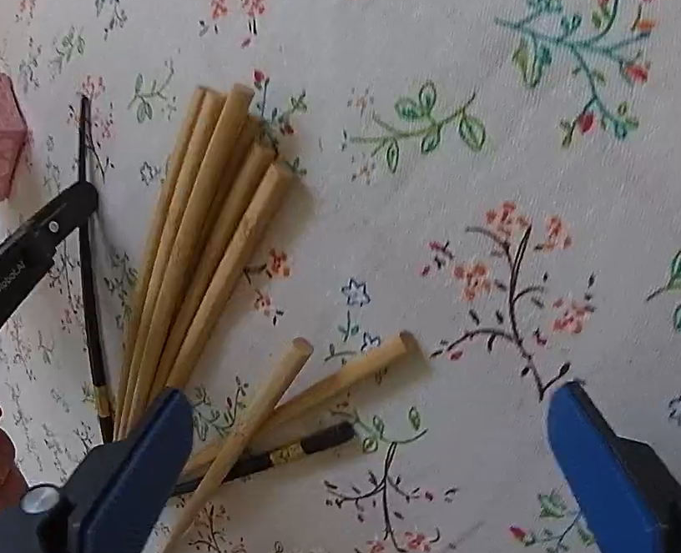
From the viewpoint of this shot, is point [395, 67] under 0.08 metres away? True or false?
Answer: false
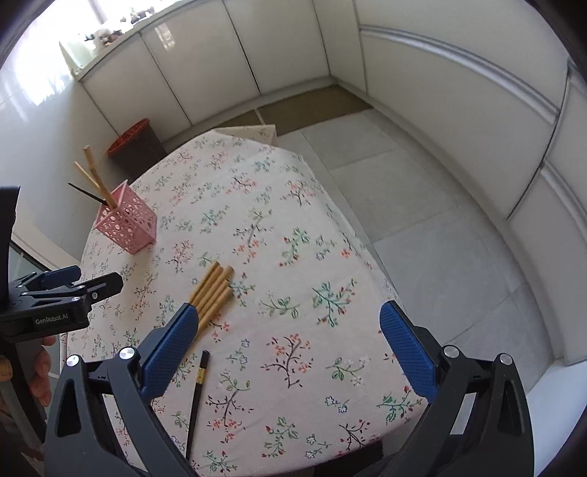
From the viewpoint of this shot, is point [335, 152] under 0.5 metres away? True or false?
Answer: false
